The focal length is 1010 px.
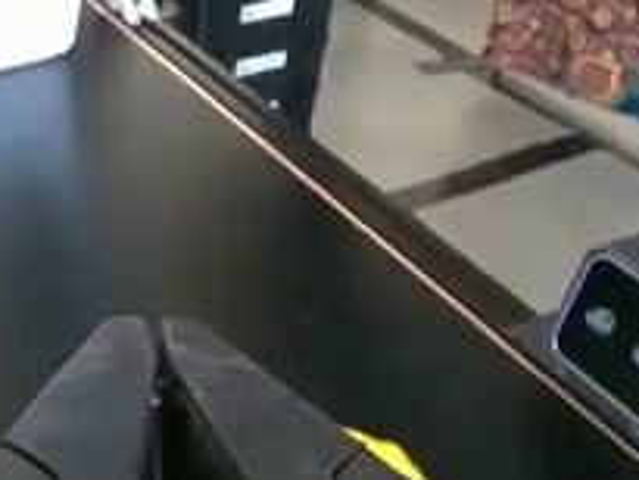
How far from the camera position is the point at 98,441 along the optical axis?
0.074 metres

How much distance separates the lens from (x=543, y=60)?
233.1 cm

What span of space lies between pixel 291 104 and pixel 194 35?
11.6 cm

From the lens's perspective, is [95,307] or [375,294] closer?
[95,307]

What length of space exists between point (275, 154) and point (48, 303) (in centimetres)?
14.2

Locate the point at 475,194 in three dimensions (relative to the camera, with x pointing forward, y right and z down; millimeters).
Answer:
(2051, 282, -88)

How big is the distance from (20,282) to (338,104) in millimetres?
1942

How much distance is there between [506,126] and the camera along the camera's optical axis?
228.8cm

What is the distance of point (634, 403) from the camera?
337 mm

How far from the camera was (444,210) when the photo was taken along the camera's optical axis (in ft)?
6.505

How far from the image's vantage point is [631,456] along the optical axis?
0.342m

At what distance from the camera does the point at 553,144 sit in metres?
2.252

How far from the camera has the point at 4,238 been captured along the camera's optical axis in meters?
0.375

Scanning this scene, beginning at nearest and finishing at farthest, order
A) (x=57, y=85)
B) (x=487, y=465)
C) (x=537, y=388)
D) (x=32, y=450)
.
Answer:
(x=32, y=450), (x=487, y=465), (x=537, y=388), (x=57, y=85)

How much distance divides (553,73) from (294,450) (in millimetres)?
2331

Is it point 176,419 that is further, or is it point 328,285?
point 328,285

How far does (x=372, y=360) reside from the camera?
1.169 feet

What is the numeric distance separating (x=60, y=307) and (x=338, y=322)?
9.8 cm

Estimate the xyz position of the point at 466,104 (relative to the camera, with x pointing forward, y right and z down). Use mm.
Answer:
(2344, 306, -299)

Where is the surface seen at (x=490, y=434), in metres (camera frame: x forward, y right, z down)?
(0.338, 0.050, 0.060)

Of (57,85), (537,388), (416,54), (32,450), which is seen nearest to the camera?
(32,450)

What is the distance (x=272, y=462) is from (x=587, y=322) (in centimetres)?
28.7

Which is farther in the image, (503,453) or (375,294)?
(375,294)
